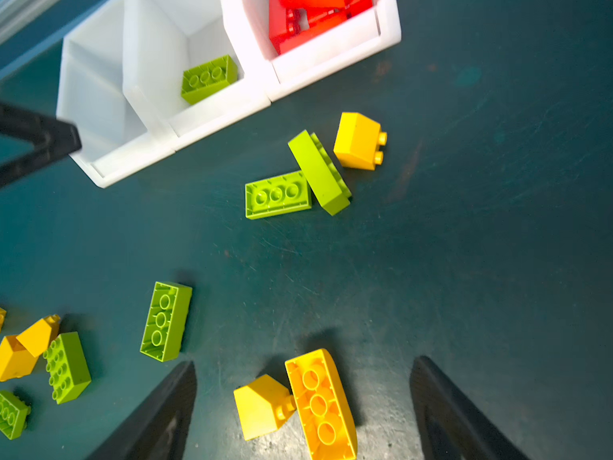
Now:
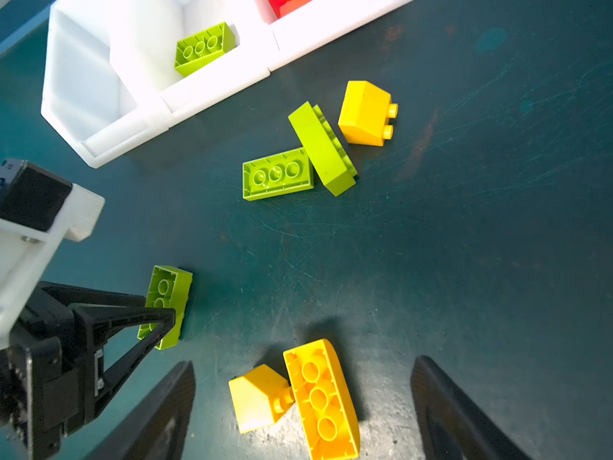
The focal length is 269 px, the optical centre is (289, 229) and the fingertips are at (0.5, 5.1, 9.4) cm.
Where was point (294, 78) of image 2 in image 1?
[293, 106]
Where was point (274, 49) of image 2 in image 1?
[275, 82]
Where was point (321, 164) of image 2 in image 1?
[318, 186]
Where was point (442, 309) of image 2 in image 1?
[430, 318]
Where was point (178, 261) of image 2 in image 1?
[179, 277]
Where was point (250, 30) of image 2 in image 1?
[253, 65]
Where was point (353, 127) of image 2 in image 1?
[347, 154]
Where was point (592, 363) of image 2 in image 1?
[562, 367]
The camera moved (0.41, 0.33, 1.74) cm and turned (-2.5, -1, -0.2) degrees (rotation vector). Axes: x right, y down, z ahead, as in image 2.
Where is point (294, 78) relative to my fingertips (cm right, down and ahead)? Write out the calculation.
In image 1: (293, 106)
Lens distortion: small
Corrected for the turn = (293, 106) rotated by (2.5, 1, 0.2) degrees = (298, 91)
Parallax in y = 91 − 78 = 13 px
Pixels from centre = 91 − 229 = -138 px
Depth = (focal length × move down − pixels from centre × move ahead) ÷ parallax = (269 × 0.33 − (-138) × 1.74) ÷ 13 = (88.77 − (-240.12)) ÷ 13 = 328.89 ÷ 13 = 25.3 cm
Right of the camera ≈ 0.4 cm
Down from the camera ≈ -13.2 cm
Offset = (right, down, depth) − fingertips = (0.4, -13.2, 25.3) − (0.5, 5.1, 9.4) = (-0.1, -18.3, 15.9) cm
Is that point where the fingertips would close? no
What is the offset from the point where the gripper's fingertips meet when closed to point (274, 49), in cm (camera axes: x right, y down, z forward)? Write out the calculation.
In image 1: (275, 82)
Lens distortion: small
Corrected for the turn = (275, 82) rotated by (2.5, 1, 0.2) degrees = (280, 66)
Parallax in y = 66 − 49 = 17 px
Pixels from centre = 66 − 229 = -163 px
Depth = (focal length × move down − pixels from centre × move ahead) ÷ parallax = (269 × 0.33 − (-163) × 1.74) ÷ 17 = (88.77 − (-283.62)) ÷ 17 = 372.39 ÷ 17 = 21.9 cm
Right of the camera ≈ -1.3 cm
Down from the camera ≈ -13.7 cm
Offset = (right, down, depth) − fingertips = (-1.3, -13.7, 21.9) − (0.5, 5.1, 9.4) = (-1.8, -18.8, 12.5) cm
Is that point where the fingertips would close? no
